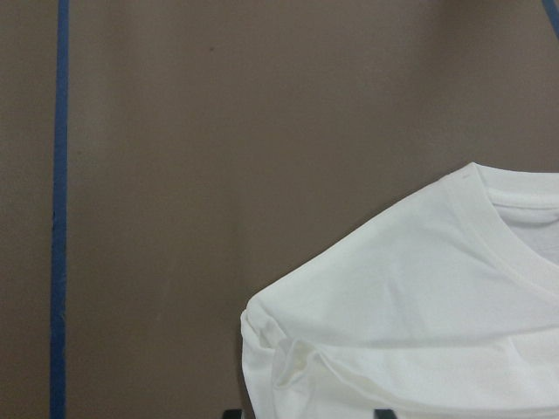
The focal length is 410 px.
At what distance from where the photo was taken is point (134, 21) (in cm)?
33.6

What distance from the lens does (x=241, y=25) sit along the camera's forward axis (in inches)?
13.07

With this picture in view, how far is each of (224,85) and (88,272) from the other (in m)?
0.168

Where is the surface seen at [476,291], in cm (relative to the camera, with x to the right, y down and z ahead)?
(12.7, 5.1, 26.2)

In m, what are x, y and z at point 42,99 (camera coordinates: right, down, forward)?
(-0.186, -0.088, 0.317)

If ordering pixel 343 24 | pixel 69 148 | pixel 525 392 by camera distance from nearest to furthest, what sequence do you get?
1. pixel 525 392
2. pixel 69 148
3. pixel 343 24

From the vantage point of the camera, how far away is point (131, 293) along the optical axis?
269 millimetres

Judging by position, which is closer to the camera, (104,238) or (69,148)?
(104,238)

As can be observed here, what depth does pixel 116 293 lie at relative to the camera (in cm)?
27.0

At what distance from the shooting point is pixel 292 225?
279 millimetres

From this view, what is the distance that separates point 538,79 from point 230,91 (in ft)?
0.773

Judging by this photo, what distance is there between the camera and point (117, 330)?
262 millimetres

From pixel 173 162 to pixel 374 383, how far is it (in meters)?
0.201

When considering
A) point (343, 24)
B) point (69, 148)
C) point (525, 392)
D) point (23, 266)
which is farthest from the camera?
point (343, 24)

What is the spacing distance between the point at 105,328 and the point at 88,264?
0.148 ft

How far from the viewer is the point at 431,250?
27.1 centimetres

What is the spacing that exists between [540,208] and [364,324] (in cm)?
14.7

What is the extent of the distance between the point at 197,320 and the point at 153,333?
29 millimetres

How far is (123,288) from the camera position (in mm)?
270

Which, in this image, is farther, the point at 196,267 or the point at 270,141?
the point at 270,141

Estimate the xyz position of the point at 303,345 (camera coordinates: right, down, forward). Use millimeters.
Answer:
(15, 84, 255)

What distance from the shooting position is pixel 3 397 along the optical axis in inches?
9.94

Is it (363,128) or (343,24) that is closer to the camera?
(363,128)
